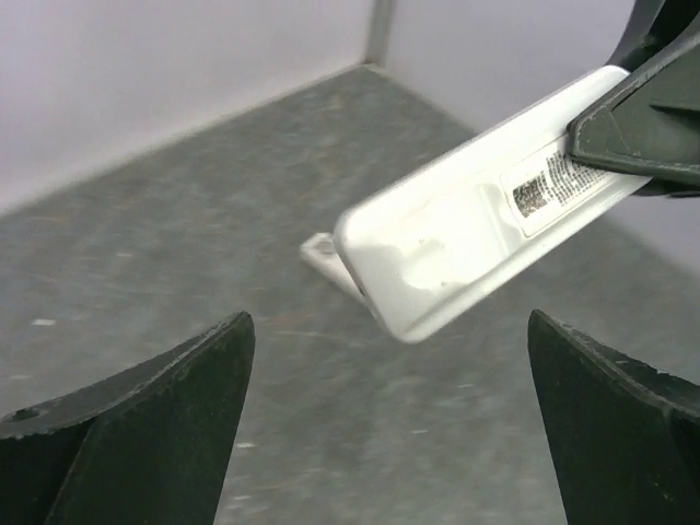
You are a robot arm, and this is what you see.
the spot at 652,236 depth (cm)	66
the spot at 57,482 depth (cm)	7
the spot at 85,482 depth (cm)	7
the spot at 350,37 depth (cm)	82
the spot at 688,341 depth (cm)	55
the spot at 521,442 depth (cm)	45
